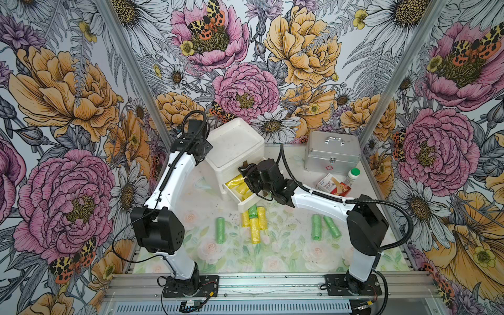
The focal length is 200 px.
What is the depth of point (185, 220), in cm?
93.4
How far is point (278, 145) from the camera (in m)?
1.28
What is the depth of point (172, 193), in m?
0.49
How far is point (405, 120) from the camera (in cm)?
90.4
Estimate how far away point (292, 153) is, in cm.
123.4
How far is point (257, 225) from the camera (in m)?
0.88
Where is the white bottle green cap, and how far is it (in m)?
(353, 174), 0.982 m
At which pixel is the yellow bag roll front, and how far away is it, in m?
(255, 222), 0.899 m
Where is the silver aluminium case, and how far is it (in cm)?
(325, 151), 100.0 cm
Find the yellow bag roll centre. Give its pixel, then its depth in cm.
(262, 223), 88.6 cm
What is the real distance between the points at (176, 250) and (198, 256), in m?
0.37
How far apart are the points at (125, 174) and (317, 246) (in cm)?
87.9
